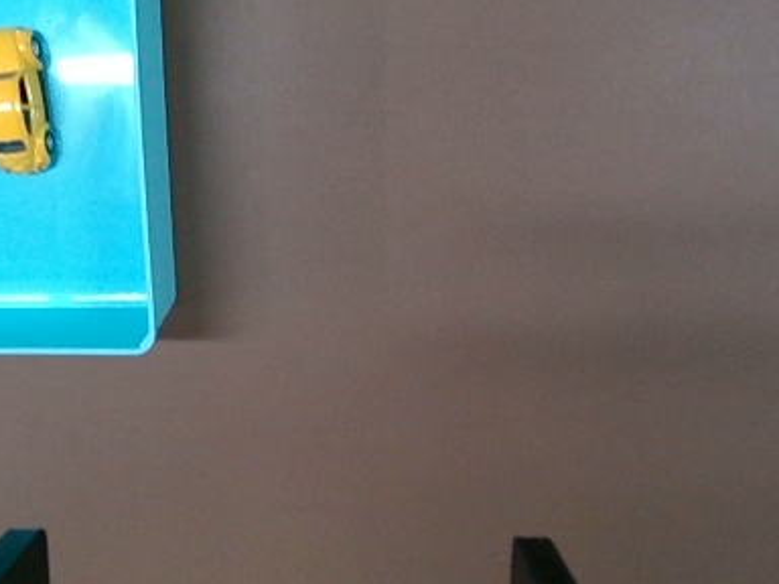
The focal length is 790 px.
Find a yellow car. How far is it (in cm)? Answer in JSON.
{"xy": [7, 88], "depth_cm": 55.7}
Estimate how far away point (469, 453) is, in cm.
63.3
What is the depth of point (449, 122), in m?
0.584
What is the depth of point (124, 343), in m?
0.542
